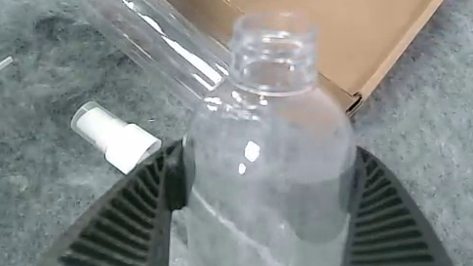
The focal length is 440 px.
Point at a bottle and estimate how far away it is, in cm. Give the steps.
Pixel: (269, 142)
Endpoints: (185, 165), (352, 165)
Apparent size = 352 − 185 = 167 px
Physical size ≈ 4.6 cm
Depth = focal length × physical size / apparent size = 440 × 4.6 / 167 = 12.1 cm
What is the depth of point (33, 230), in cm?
20.7
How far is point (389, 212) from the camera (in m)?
0.102
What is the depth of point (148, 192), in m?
0.107
